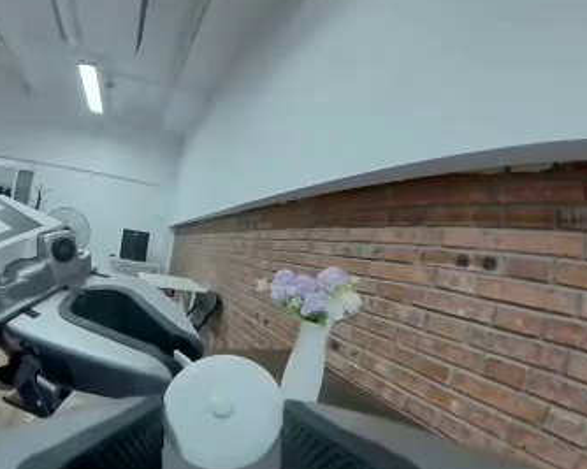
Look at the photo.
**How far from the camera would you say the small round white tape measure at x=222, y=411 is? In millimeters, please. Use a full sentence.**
The distance between the lens and the small round white tape measure at x=222, y=411 is 85 millimeters.

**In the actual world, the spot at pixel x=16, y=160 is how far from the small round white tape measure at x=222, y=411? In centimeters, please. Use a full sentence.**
A string stretched from the spot at pixel x=16, y=160 to the small round white tape measure at x=222, y=411 would measure 543.2 centimeters.

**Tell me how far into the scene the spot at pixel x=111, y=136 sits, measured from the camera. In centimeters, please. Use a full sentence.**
The spot at pixel x=111, y=136 lies at roughly 374.0 centimeters from the camera.

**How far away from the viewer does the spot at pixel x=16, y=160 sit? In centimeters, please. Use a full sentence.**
Measured from the camera, the spot at pixel x=16, y=160 is 286.7 centimeters away.

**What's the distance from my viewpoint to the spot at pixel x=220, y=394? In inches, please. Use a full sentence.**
The spot at pixel x=220, y=394 lies at roughly 3.5 inches from the camera.

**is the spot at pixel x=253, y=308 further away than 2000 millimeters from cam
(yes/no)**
No

